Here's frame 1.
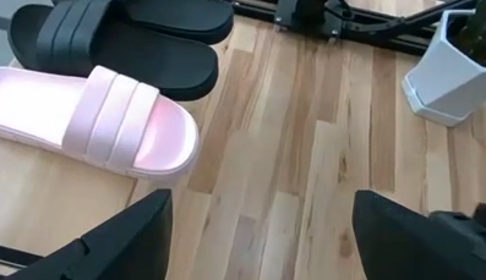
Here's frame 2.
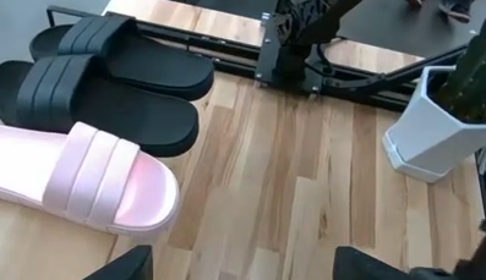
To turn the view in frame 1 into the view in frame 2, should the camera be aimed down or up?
up
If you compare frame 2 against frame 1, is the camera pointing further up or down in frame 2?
up
